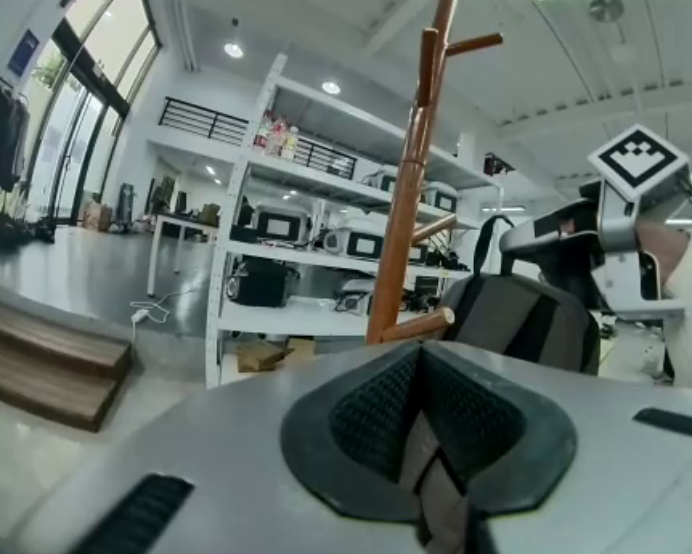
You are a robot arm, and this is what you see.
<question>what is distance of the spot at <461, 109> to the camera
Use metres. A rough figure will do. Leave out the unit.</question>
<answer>2.01</answer>
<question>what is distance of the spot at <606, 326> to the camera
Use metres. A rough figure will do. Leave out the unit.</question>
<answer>2.90</answer>
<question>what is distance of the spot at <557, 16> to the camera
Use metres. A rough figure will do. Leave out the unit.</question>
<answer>0.60</answer>
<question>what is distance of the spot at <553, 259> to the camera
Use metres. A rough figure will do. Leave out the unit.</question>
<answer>0.18</answer>
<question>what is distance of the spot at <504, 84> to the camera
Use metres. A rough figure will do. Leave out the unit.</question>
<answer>1.51</answer>
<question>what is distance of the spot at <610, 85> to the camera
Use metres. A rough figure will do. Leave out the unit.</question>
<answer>0.85</answer>
